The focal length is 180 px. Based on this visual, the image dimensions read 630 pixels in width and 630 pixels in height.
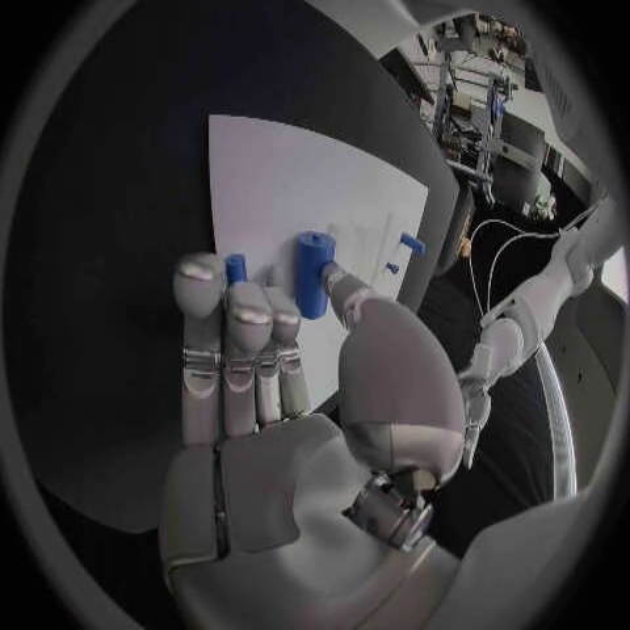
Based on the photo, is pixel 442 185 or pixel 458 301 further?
pixel 458 301

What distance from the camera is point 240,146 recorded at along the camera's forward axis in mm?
90

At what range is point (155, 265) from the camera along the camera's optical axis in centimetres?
9.1

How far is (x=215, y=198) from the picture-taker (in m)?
0.097

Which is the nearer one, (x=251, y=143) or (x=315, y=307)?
(x=251, y=143)

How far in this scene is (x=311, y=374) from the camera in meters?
0.276

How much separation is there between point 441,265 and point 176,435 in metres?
1.682

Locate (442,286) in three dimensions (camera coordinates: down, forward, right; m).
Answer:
(-0.328, 2.193, 2.002)

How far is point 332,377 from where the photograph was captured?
341mm

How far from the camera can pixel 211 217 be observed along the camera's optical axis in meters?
0.103

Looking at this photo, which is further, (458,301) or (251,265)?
(458,301)

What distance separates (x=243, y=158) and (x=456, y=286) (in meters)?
3.374

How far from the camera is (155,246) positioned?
8.7 centimetres

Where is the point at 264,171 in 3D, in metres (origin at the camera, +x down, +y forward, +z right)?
(-0.081, 0.107, -0.032)

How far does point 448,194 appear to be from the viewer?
383mm

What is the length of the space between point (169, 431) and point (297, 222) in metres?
0.239

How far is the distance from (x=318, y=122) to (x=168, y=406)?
260 mm
